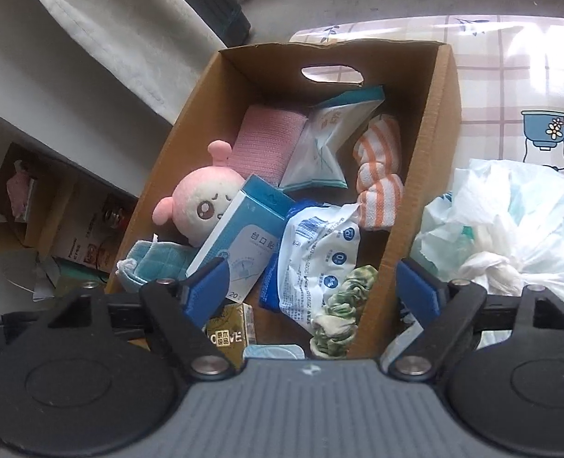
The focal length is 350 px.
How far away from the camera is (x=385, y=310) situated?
0.715 ft

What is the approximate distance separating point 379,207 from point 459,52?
0.786 feet

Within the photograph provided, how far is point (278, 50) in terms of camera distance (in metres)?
0.35

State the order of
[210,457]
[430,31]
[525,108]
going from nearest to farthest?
[210,457] → [525,108] → [430,31]

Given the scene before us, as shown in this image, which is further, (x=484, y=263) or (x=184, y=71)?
(x=184, y=71)

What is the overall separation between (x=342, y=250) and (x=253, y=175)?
0.407 ft

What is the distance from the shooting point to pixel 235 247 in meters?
0.36

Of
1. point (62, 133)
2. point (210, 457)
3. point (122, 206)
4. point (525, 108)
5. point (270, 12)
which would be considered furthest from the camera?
point (270, 12)

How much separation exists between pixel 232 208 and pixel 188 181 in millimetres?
67

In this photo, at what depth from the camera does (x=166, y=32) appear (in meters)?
0.78

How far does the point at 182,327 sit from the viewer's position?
0.266ft

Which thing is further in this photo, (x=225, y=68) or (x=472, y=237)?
(x=225, y=68)

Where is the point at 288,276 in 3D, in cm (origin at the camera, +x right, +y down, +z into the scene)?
(0.5, 4.3, 30.7)

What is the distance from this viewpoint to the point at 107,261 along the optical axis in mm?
1111

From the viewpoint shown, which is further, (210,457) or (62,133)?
(62,133)

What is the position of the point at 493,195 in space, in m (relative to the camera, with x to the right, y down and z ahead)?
(0.123, -0.017, 0.174)

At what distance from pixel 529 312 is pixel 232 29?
135.3 cm

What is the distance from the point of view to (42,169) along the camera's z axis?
3.041 feet

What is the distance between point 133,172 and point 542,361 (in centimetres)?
99.4

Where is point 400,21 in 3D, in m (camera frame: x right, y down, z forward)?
(0.168, -0.297, 0.413)

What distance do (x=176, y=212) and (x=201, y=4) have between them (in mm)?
988

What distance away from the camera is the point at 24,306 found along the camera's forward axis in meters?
1.01

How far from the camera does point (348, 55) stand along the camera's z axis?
12.49 inches
